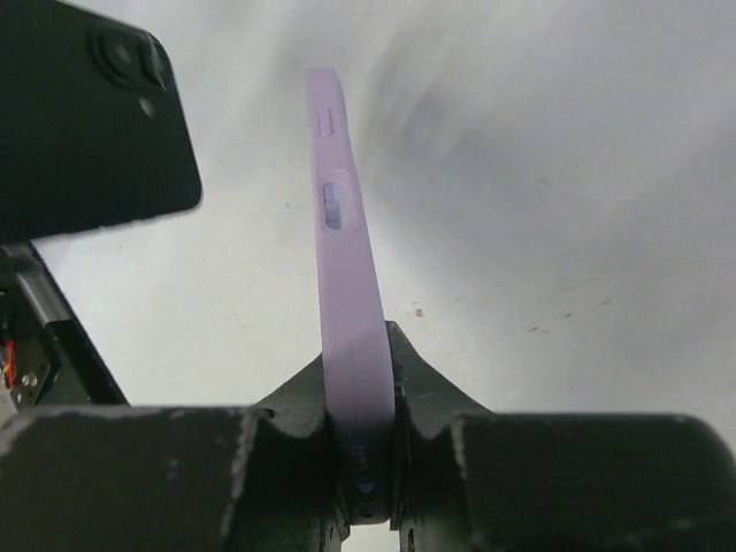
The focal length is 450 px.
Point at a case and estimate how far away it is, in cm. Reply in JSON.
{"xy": [346, 265], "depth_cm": 9.5}
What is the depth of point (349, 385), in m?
0.078
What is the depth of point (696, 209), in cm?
17.1
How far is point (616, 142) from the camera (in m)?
0.183
